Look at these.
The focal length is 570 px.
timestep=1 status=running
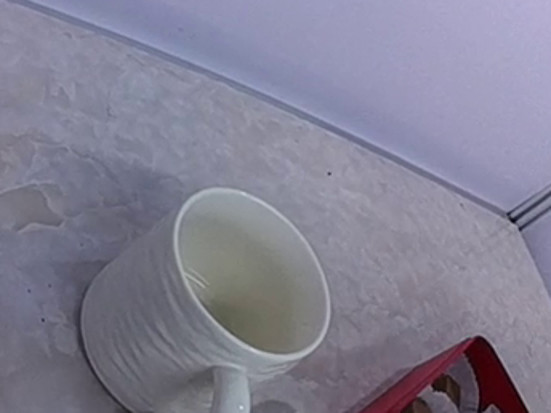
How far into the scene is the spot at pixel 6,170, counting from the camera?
~29 cm
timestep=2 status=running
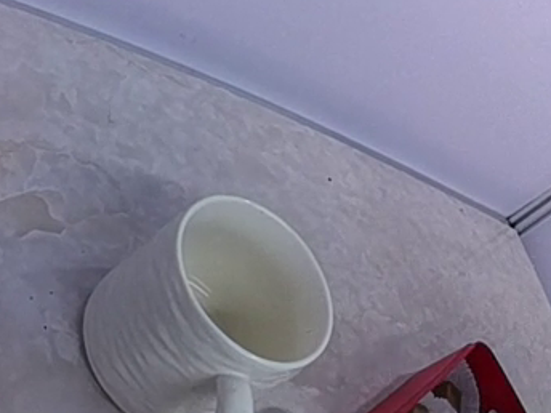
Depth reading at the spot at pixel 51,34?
~39 cm
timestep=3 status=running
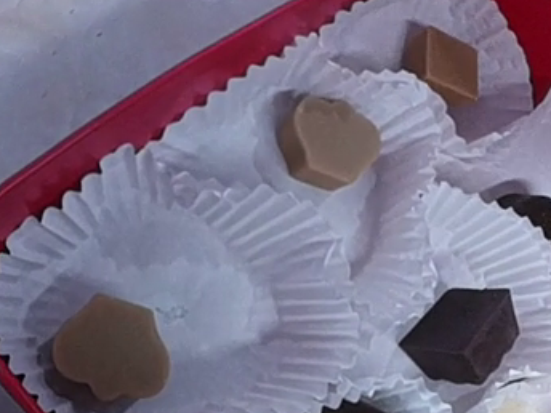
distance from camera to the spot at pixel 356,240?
~16 cm
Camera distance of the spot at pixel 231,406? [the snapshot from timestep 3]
~13 cm
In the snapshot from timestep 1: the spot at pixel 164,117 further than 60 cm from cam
no
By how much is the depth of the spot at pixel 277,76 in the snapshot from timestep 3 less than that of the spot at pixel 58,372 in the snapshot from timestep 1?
9 cm
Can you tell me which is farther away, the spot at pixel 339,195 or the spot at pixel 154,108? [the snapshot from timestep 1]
the spot at pixel 339,195
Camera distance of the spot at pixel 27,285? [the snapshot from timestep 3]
~12 cm
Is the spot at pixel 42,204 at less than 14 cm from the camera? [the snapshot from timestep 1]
no
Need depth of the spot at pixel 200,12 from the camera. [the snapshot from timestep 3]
~18 cm
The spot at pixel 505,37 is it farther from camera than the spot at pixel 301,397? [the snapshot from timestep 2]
yes
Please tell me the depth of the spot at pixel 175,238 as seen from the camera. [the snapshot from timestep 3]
~14 cm
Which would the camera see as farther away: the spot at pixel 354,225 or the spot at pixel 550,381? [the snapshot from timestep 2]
the spot at pixel 550,381
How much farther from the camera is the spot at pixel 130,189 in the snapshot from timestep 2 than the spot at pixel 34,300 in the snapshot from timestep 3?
23 cm
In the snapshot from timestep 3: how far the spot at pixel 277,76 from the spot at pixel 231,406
~9 cm
